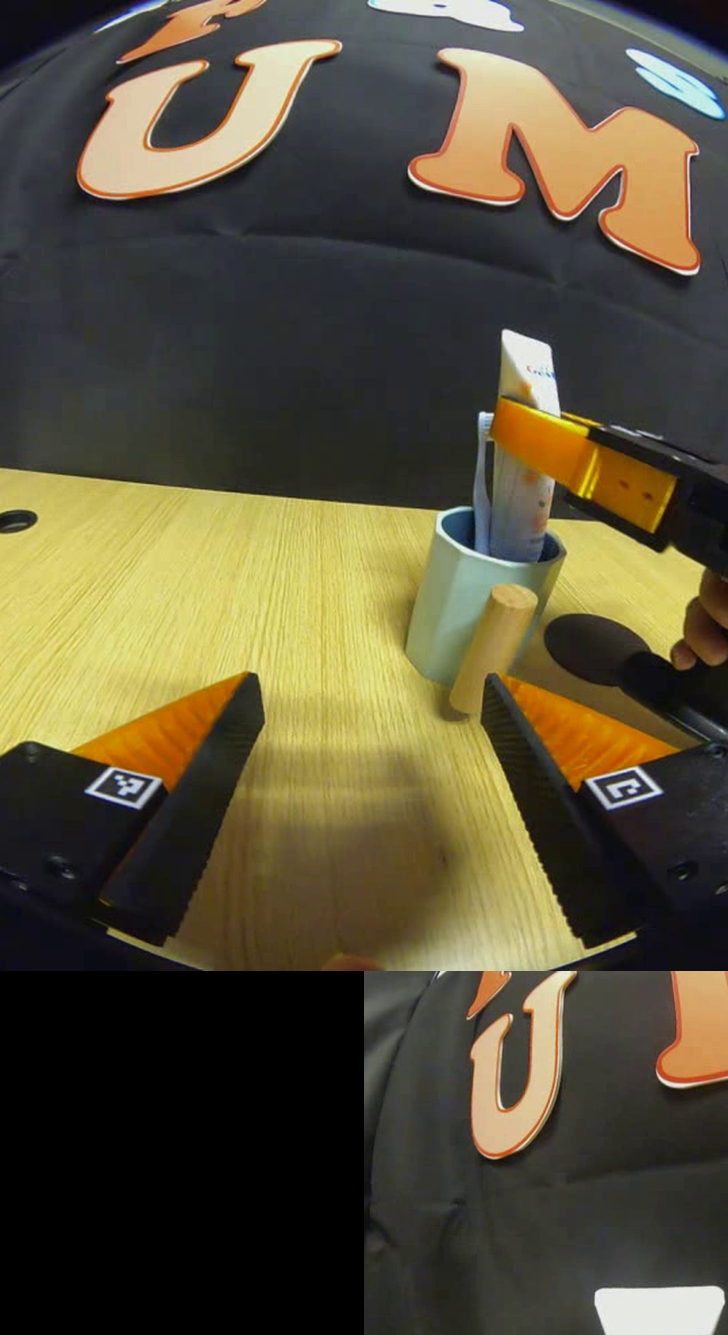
Q: How far off is pixel (x=492, y=1144) from whoever took this picture? Use a full sentence.
A: Pixel (x=492, y=1144) lies at roughly 21.0in from the camera.
Q: How far off is pixel (x=571, y=982) from whoever took this picture? Use a full sentence.
A: Pixel (x=571, y=982) lies at roughly 18.9in from the camera.
Q: How far off is pixel (x=709, y=1164) from whoever took this picture? Use a full sentence.
A: Pixel (x=709, y=1164) lies at roughly 10.9in from the camera.
Q: How far off is pixel (x=612, y=1038) from whoever took this picture? Use a full sentence.
A: Pixel (x=612, y=1038) lies at roughly 15.3in from the camera.
Q: How far off is pixel (x=594, y=1279) from whoever took this picture? Use a full sentence.
A: Pixel (x=594, y=1279) lies at roughly 13.8in from the camera.
Q: How far off is pixel (x=611, y=1118) from whoever took this picture? Use a full sentence.
A: Pixel (x=611, y=1118) lies at roughly 14.5in from the camera.
